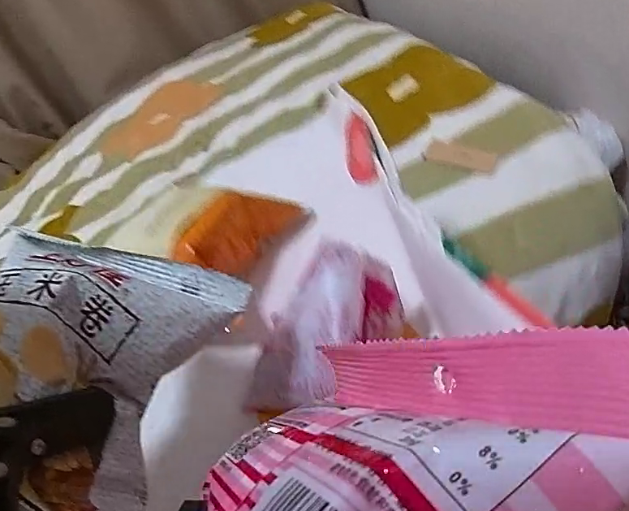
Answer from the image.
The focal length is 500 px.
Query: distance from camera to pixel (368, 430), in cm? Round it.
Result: 9 cm
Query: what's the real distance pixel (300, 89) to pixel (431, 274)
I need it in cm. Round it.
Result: 70 cm
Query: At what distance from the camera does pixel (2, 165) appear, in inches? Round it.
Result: 47 in
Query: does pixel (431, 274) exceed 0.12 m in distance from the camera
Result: yep
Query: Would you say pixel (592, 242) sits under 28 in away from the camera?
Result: yep
